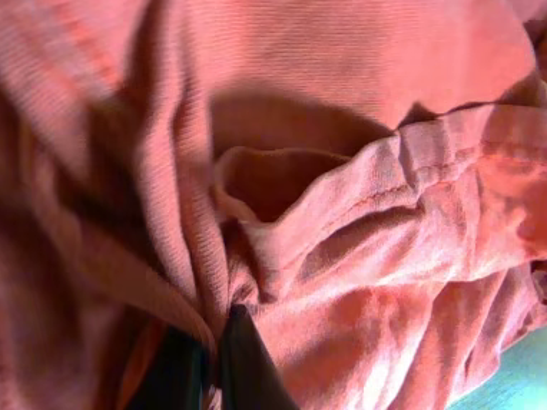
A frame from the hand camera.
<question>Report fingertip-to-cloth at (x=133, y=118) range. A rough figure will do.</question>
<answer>45 mm.</answer>
